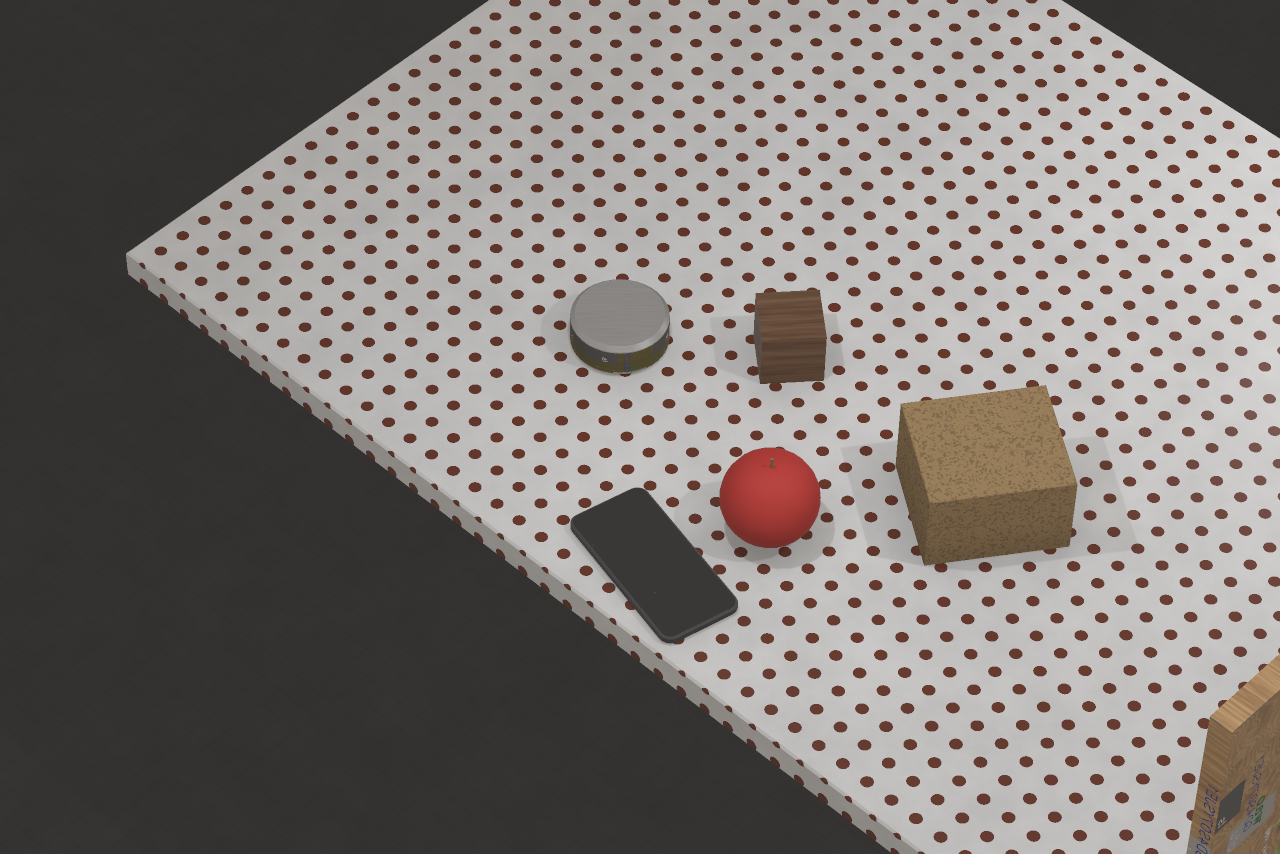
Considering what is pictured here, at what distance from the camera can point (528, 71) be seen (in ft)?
13.767

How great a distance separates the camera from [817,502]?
380.2cm

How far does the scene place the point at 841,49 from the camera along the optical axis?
422.0 cm

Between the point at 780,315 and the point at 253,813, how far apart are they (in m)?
0.954

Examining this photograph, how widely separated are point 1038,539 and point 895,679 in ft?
0.599

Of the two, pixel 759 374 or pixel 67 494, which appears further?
pixel 67 494

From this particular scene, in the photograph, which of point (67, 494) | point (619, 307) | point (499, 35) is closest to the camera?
point (619, 307)

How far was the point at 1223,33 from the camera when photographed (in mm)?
5338

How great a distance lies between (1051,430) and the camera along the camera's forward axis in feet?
12.512

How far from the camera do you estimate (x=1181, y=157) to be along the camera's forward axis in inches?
162.82

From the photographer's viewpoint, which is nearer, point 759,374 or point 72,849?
point 759,374

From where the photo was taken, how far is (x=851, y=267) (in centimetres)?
404.2

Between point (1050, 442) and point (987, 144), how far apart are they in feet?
1.410

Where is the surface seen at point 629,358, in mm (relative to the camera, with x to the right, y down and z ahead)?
(-9, -58, 3937)

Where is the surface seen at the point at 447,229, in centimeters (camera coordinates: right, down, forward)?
(-16.8, -17.3, 406.5)

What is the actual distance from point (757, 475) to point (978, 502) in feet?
0.592

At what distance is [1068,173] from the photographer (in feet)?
13.519
